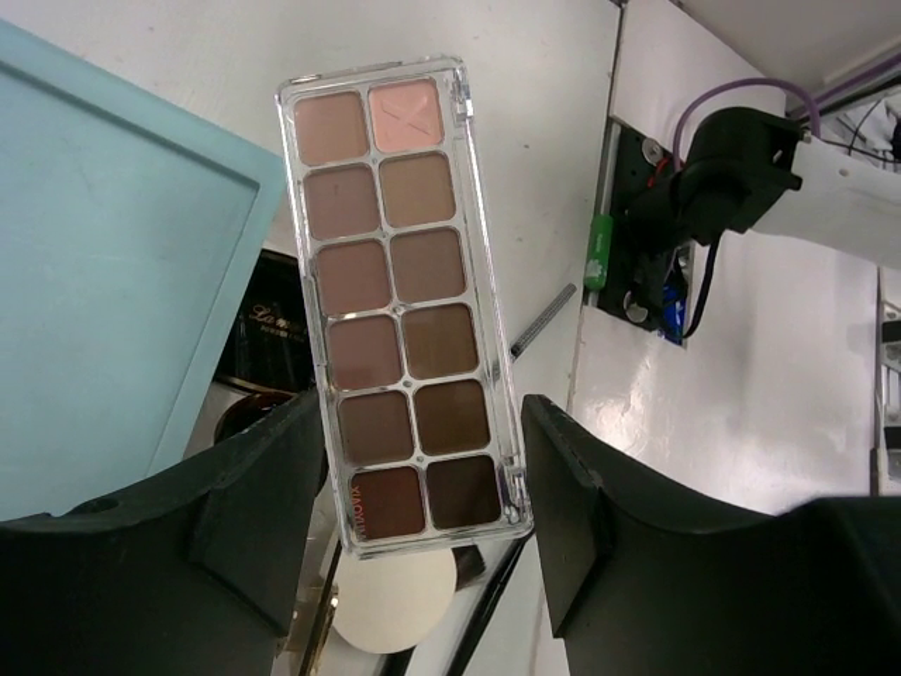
Q1. Does the palette at column 411, row 358 measure less than 0.02 m from side to side?
A1. no

Q2. How long is the palette at column 411, row 358, measured along its longest visible side, in m?
A2. 0.129

Q3. So how far away from us is the palette at column 411, row 358 in this picture, in m?
A3. 0.146

